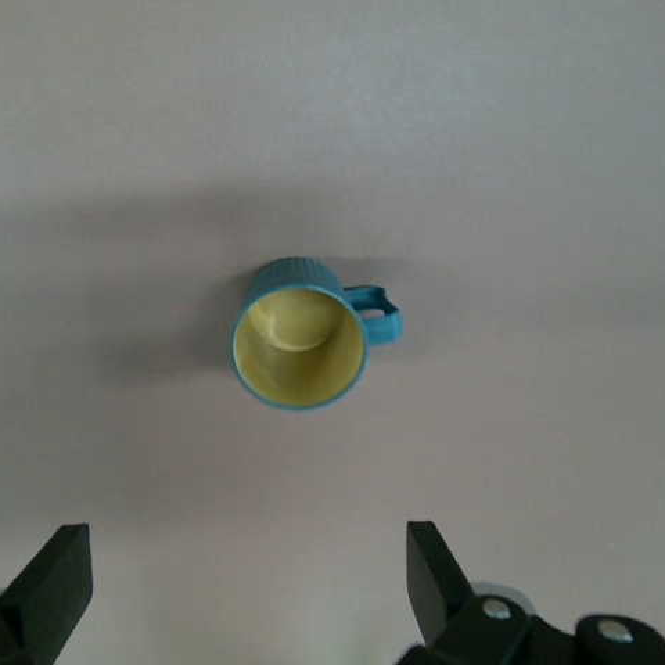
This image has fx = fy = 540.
Input: Compute the up-down displacement of the cup from the gripper's pointing axis in the gripper frame. Answer in inches.
Output: 1.2 inches up
Input: How much more forward travel do the fingers need to be level with the cup, in inches?
Output: Approximately 10.0 inches
Input: Side offset from my fingertips to the cup, in inches?
Output: 1.1 inches to the right
